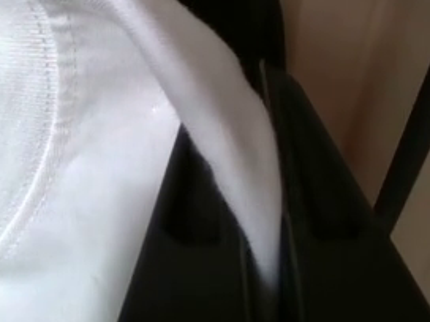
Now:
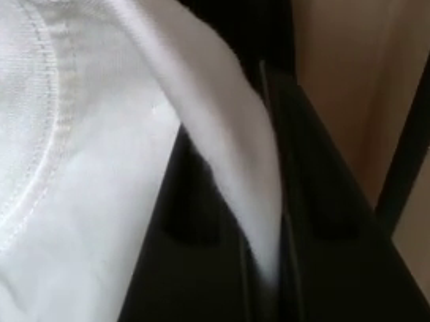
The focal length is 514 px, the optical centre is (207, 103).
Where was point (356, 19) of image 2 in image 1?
[340, 36]
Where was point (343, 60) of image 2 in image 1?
[326, 76]
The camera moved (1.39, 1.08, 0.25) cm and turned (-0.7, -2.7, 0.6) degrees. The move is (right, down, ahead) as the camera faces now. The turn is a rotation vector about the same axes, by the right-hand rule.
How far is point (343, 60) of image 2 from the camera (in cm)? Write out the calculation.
Same point in image 1: (326, 76)
Lens distortion: small
With the camera's turn undone = (326, 76) rotated by (0.7, 2.7, -0.6) degrees = (352, 68)
Parallax in x = 352 - 343 = 9 px, too small to triangulate
Depth ≈ 78.7 cm
